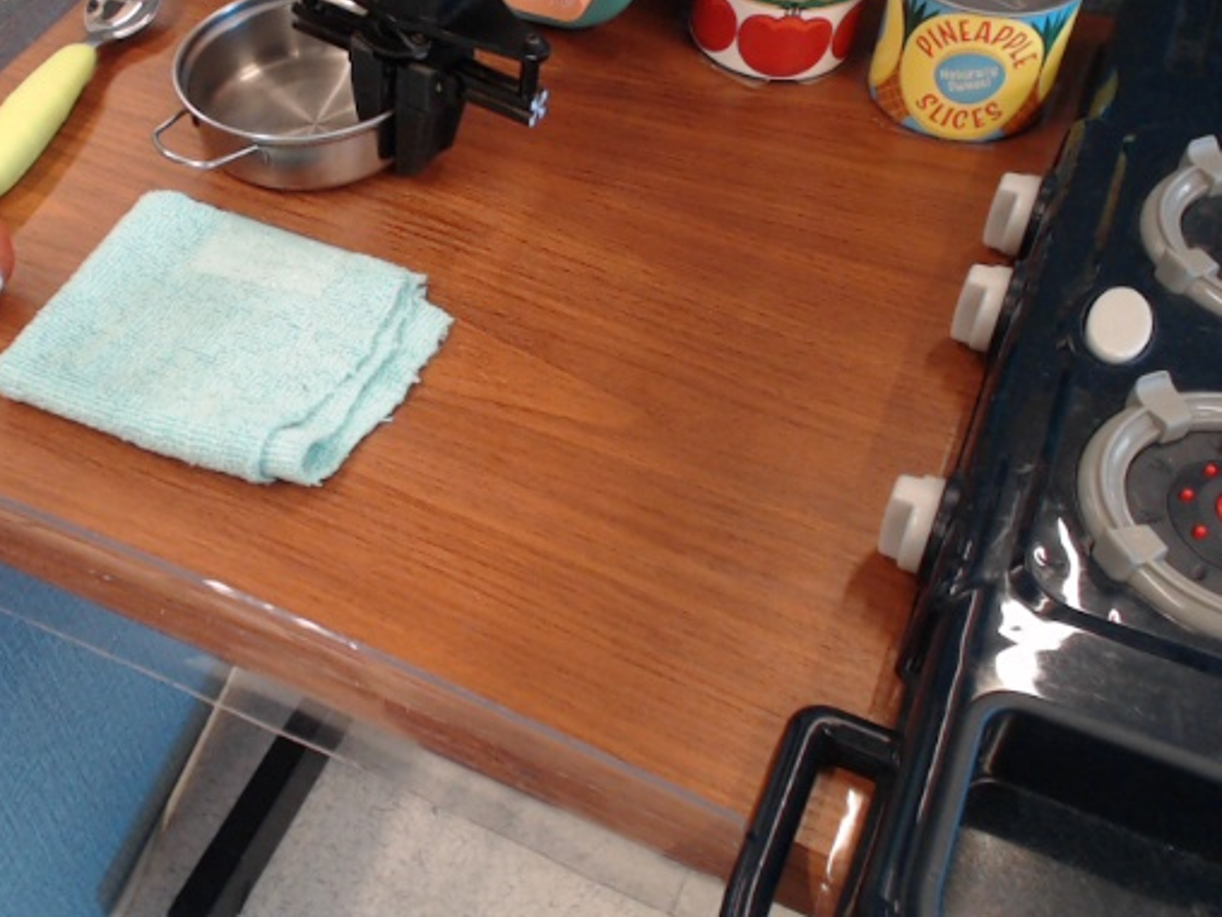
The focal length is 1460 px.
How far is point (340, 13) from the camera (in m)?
0.522
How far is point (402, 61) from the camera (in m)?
0.512
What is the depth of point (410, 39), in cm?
51.2
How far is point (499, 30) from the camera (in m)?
0.486
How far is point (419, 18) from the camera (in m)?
0.487
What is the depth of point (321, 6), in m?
0.525
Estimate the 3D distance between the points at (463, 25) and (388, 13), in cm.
2.6
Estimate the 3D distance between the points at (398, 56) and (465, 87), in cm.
2.8
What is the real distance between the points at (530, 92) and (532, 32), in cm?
2.0
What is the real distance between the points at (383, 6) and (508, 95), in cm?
5.2
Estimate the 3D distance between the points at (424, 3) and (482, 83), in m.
0.034
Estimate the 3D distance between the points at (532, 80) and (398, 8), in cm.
5.1
